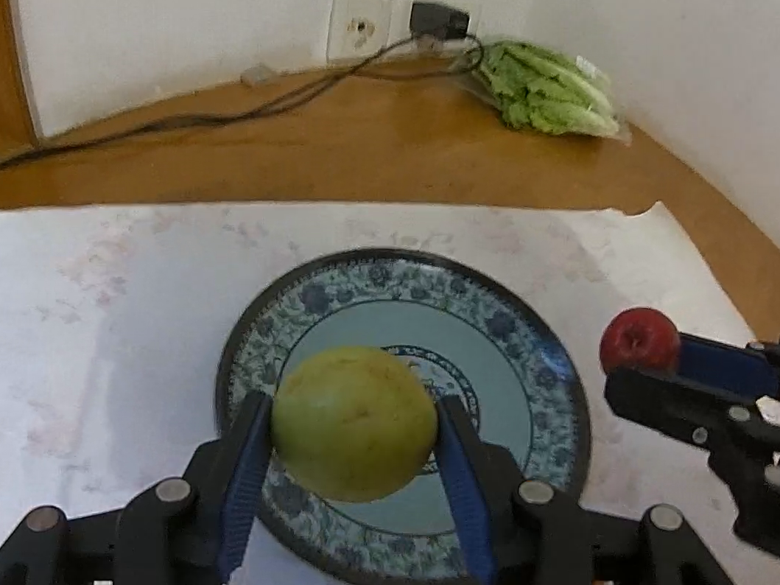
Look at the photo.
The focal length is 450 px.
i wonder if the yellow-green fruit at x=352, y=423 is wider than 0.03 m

yes

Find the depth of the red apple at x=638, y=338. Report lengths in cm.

12.8 cm

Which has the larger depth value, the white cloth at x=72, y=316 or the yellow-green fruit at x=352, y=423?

the white cloth

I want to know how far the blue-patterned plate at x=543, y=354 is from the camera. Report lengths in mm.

223 mm

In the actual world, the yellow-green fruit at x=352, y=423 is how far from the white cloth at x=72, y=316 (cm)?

18.7 cm

